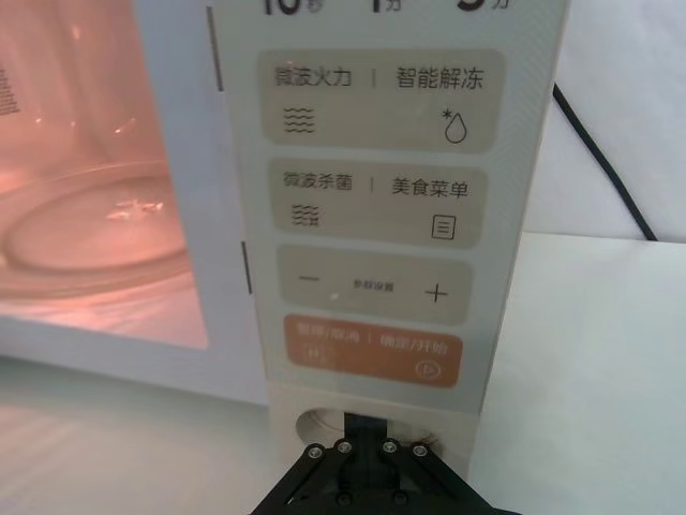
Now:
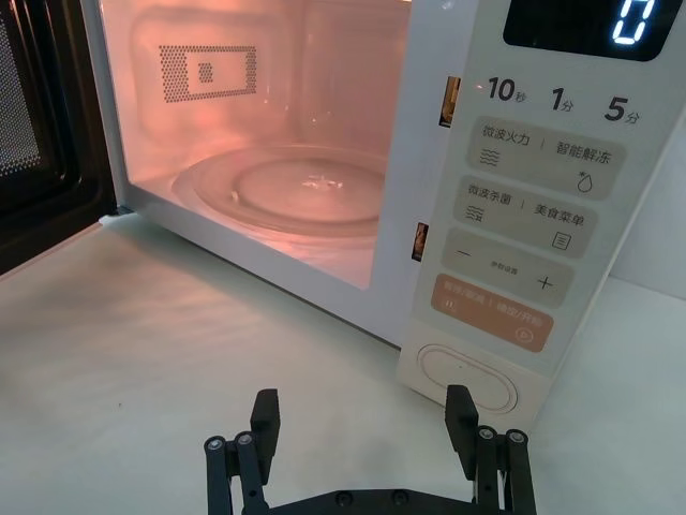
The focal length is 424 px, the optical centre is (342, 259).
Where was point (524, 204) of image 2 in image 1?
[374, 183]
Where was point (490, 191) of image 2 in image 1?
[317, 175]
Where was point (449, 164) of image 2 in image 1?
[242, 147]
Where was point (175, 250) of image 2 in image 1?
out of view
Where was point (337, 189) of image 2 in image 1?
[156, 212]
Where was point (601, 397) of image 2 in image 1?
[524, 377]
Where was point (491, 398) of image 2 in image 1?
hidden
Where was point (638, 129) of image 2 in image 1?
[514, 16]
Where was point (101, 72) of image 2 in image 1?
out of view
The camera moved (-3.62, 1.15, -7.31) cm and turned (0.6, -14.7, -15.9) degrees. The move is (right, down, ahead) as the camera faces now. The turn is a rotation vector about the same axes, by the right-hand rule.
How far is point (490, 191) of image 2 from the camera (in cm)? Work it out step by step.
In image 1: (317, 175)
Lens distortion: small
Without the rotation = (317, 175) rotated by (-0.6, 14.7, 15.9) degrees = (450, 189)
Disparity in x = 450 - 490 = -40 px
Pixels from centre = 450 - 342 = 108 px
Depth = (focal length * move right - pixels from centre * move ahead) / disparity = (424 * (-3.62) - 108 * (-7.31)) / (-40) = (-1534.88 - (-789.48)) / (-40) = -745.4 / (-40) = 18.6 cm
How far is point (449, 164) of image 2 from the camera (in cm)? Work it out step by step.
In image 1: (242, 147)
Lens distortion: small
Without the rotation = (242, 147) rotated by (-0.6, 14.7, 15.9) degrees = (384, 146)
Disparity in x = 384 - 449 = -65 px
Pixels from centre = 384 - 342 = 42 px
Depth = (focal length * move right - pixels from centre * move ahead) / disparity = (424 * (-3.62) - 42 * (-7.31)) / (-65) = (-1534.88 - (-307.02)) / (-65) = -1227.86 / (-65) = 18.9 cm
